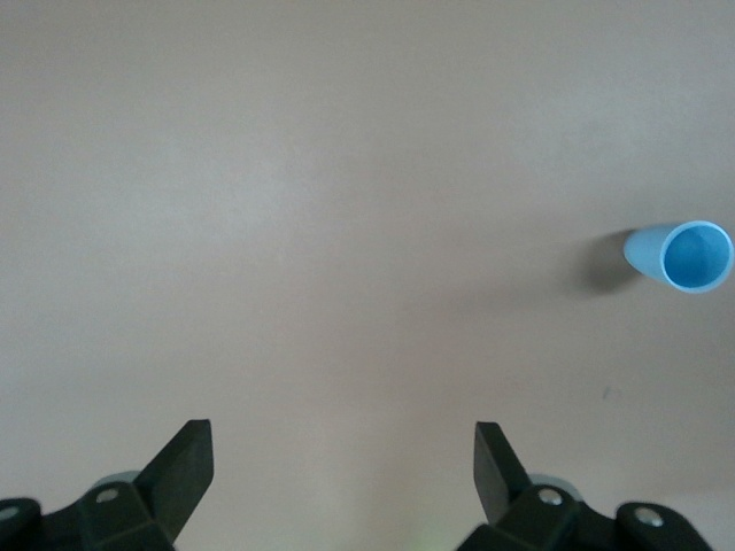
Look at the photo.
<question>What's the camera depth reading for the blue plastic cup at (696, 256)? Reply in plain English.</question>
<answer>Maybe 20.7 in.</answer>
